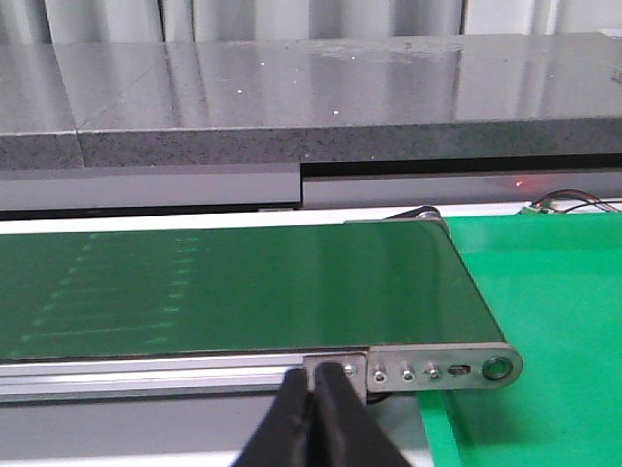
> how far is the green tray near (558, 456) in front of gripper along the direction its pointing
Give it in centimeters. Answer in JSON.
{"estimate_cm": 15.3}
> To line the hand up with the green tray near (558, 456), how far left or right, and how far up or down? Give it in centimeters. Answer in JSON. Count right and up as positive.
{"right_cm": 13.3, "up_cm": -14.0}
